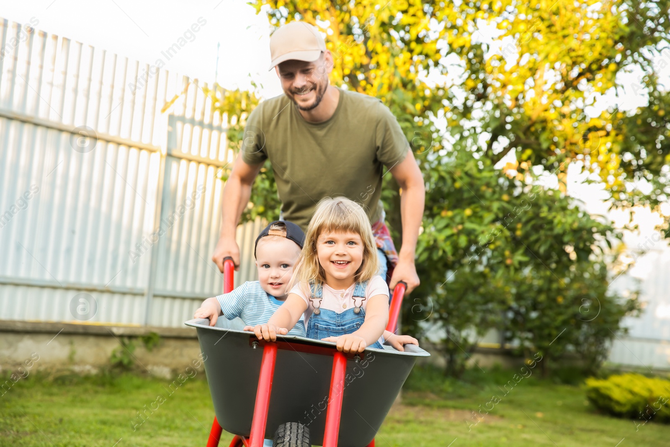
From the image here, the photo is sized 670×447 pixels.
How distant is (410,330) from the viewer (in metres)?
5.53

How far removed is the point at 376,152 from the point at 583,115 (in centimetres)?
263

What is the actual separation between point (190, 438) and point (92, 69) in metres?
2.75

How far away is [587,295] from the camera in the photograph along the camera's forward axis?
7168 millimetres

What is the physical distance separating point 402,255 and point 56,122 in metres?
3.10

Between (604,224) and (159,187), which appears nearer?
(604,224)

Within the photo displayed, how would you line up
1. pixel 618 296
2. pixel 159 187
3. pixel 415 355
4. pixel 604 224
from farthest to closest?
pixel 618 296, pixel 159 187, pixel 604 224, pixel 415 355

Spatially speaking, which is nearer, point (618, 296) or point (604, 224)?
point (604, 224)

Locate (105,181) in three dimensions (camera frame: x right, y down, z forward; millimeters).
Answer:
(-1742, -321, 4363)

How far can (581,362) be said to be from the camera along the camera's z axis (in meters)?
7.65

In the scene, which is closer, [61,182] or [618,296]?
[61,182]

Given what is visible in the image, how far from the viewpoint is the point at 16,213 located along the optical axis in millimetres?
3893

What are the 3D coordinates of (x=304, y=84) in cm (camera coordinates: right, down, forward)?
(-11, -49, 202)

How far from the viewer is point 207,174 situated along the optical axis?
4969 mm

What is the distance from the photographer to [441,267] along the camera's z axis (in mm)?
4707

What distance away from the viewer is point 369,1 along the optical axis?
390 centimetres

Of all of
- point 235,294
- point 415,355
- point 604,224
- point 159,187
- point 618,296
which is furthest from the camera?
point 618,296

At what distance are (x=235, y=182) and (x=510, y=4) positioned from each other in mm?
2583

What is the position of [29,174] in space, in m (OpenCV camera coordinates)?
(-2.09, -0.34, 3.95)

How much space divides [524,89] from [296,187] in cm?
260

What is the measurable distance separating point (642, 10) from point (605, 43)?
0.37 meters

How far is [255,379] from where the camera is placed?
1514 mm

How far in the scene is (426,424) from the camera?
408cm
